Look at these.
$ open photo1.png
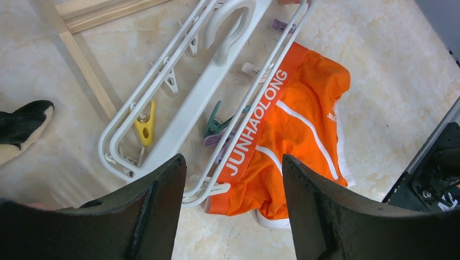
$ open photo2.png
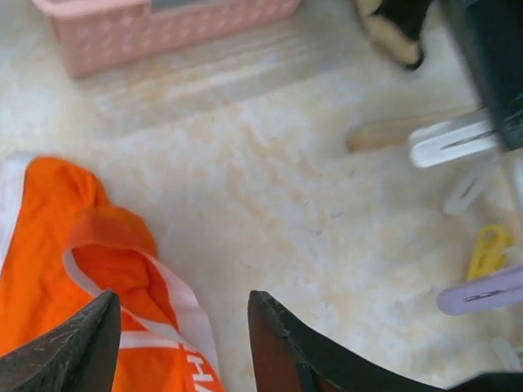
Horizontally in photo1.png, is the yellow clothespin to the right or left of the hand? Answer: left
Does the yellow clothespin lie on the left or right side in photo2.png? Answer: right
